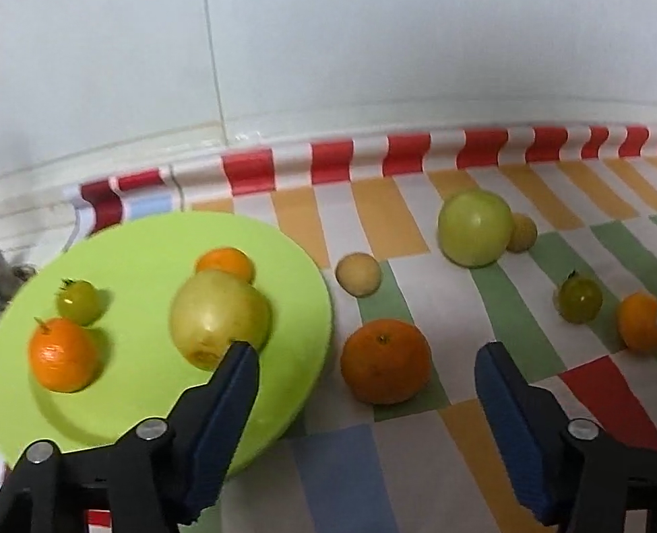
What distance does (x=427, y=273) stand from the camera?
25.5 centimetres

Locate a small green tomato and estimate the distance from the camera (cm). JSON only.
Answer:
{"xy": [79, 301], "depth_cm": 21.7}

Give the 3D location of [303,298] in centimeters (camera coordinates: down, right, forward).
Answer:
(1.7, -1.4, 22.5)

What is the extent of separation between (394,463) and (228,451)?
0.10 m

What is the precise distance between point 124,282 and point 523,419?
10.08 inches

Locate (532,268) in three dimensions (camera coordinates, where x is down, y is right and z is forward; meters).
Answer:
(0.002, 0.133, 0.249)

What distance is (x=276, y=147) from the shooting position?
1.053 feet

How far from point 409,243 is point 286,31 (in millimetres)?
189

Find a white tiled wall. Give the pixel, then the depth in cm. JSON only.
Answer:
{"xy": [439, 21], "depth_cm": 29.0}

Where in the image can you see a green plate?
(135,411)

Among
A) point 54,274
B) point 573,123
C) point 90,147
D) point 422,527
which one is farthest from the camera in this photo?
point 573,123

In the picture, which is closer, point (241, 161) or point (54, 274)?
point (54, 274)

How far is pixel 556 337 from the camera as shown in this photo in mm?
204

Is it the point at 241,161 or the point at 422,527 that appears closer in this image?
the point at 422,527

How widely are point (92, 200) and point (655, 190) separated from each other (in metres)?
0.54

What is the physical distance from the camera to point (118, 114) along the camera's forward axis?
30.2 cm

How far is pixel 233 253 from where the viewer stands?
0.24m

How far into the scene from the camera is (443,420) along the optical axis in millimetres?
177

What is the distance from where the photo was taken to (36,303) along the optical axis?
226mm

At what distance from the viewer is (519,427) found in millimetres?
78

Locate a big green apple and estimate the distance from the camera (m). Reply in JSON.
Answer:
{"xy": [473, 227], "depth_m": 0.235}

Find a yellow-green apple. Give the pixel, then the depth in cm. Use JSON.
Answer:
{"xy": [217, 316], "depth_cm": 17.9}

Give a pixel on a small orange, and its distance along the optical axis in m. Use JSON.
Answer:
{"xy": [639, 320], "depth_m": 0.177}
